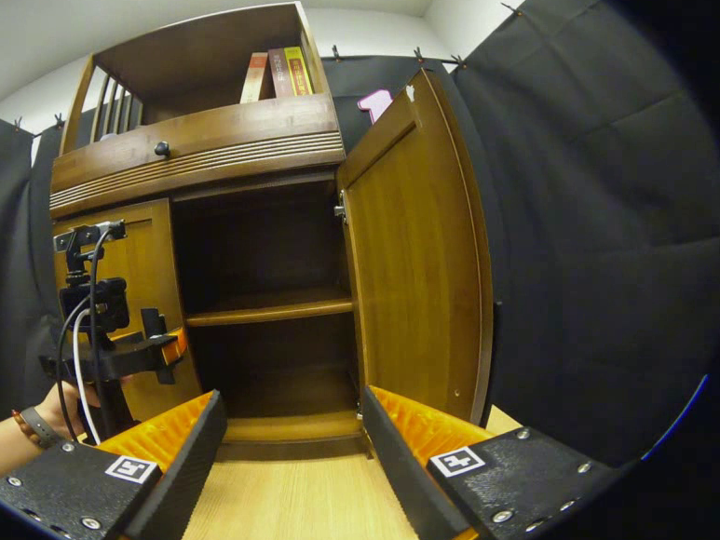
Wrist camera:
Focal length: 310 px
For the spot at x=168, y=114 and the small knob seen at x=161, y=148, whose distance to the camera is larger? spot at x=168, y=114
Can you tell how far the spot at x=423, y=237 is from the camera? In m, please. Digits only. 0.232
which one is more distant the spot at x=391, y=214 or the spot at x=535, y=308 spot at x=535, y=308
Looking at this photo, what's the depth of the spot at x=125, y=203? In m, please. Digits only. 0.377
